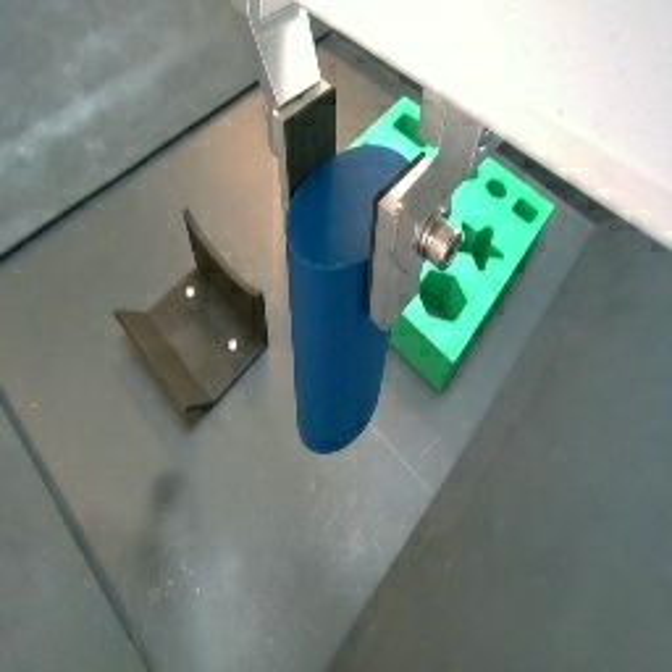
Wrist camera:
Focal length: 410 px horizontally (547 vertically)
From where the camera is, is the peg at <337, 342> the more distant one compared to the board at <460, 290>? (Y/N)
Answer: N
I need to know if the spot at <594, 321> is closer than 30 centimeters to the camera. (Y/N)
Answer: N
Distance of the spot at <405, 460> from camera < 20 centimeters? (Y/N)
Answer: N
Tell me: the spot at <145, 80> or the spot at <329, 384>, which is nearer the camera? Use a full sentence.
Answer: Looking at the spot at <145, 80> and the spot at <329, 384>, the camera sits closer to the spot at <329, 384>.
